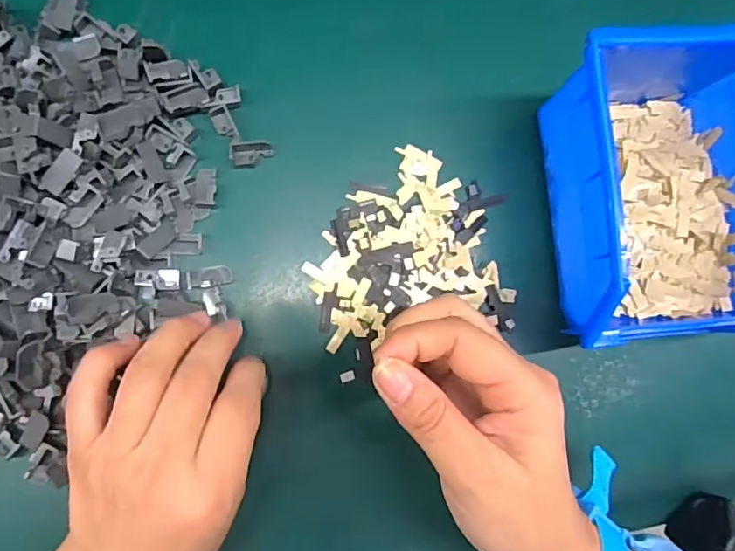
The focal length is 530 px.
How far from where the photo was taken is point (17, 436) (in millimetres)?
240

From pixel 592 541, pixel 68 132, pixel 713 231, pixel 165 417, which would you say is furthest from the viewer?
pixel 713 231

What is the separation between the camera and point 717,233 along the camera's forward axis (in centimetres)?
28.8

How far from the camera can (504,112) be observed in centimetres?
30.4

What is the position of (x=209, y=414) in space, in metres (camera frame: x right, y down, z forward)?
(-0.064, 0.056, 0.210)

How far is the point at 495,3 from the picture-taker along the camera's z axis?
0.294 meters

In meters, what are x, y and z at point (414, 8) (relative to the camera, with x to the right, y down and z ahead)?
(0.025, -0.147, 0.292)

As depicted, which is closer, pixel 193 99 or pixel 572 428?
pixel 193 99

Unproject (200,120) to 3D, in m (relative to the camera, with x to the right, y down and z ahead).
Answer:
(-0.089, -0.083, 0.275)

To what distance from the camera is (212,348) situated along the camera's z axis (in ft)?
0.731

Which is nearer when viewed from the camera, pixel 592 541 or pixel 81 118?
pixel 592 541

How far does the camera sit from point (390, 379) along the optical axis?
0.201m

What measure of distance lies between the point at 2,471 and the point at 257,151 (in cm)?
20.0

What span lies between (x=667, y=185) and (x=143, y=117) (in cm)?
27.4

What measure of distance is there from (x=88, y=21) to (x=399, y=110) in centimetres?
17.2

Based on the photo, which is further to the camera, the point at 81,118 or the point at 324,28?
the point at 324,28

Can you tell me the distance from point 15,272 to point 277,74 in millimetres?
169

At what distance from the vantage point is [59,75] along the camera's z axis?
24.9 centimetres

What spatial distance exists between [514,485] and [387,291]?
0.113 metres

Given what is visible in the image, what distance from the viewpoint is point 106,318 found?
0.244 meters

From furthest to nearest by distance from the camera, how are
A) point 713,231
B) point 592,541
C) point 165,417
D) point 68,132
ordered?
point 713,231 > point 68,132 > point 592,541 > point 165,417

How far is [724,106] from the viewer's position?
0.292 metres

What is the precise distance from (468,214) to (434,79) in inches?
3.13
